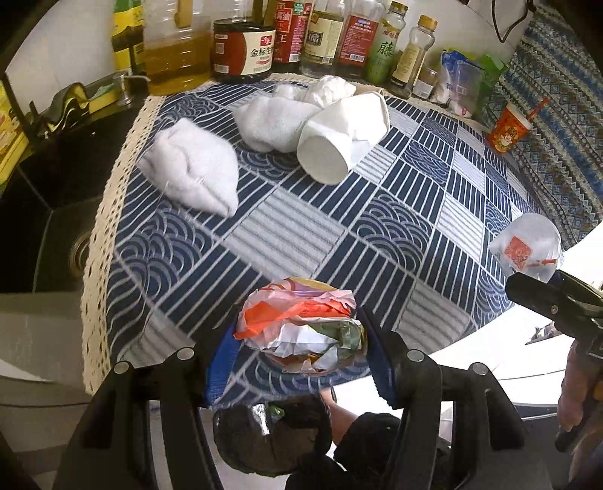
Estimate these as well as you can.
does the spot at 296,81 sit further than 700 mm away from the lens
Answer: No.
What depth does the camera see the spot at 283,93 at? In mm, please.
Answer: 213
Say the depth of the crumpled wrapper at 301,328. In mm, please.
Answer: 91
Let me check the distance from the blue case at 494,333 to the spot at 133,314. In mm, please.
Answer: Not in the image.
